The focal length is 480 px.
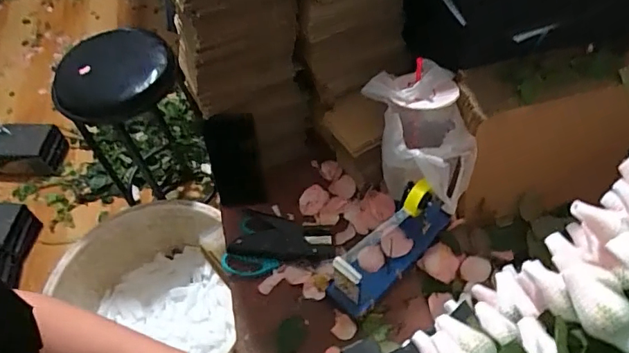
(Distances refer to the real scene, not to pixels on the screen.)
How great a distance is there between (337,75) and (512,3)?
258 millimetres

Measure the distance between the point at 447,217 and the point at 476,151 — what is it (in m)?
0.110

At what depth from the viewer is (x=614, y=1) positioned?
58.6 centimetres

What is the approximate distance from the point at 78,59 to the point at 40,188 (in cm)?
97.5

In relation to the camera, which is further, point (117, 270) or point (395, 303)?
point (117, 270)

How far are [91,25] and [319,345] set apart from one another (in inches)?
96.48

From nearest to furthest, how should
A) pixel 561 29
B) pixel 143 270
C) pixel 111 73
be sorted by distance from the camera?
pixel 561 29 → pixel 111 73 → pixel 143 270

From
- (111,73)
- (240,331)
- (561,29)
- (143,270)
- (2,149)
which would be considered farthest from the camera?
(2,149)

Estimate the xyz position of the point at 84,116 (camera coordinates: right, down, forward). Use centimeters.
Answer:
(-54.8, -14.3, 113.6)

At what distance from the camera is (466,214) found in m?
0.732

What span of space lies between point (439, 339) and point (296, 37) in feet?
1.427

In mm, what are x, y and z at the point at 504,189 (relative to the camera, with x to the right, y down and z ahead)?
(283, 20, 712)

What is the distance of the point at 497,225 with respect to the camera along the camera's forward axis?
2.390 feet

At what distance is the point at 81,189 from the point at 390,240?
1.607m

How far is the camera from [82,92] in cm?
115.9

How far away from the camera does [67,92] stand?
46.33 inches

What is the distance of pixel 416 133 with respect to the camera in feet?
2.028

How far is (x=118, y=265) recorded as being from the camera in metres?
1.461

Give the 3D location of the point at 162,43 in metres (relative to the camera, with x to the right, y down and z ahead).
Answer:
(-0.372, -0.326, 1.169)

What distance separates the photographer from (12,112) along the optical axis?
2177mm

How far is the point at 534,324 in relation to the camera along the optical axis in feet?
1.509

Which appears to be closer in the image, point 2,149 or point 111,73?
point 111,73
